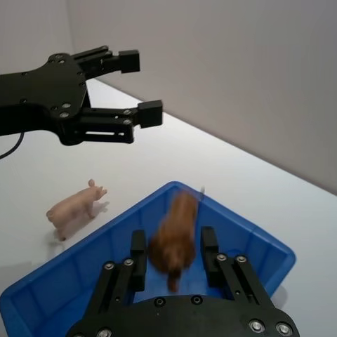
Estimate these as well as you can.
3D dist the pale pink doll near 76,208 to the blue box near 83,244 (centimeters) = 9.6
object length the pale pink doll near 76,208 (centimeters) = 8.7
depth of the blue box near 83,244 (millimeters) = 290
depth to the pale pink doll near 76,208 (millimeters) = 376
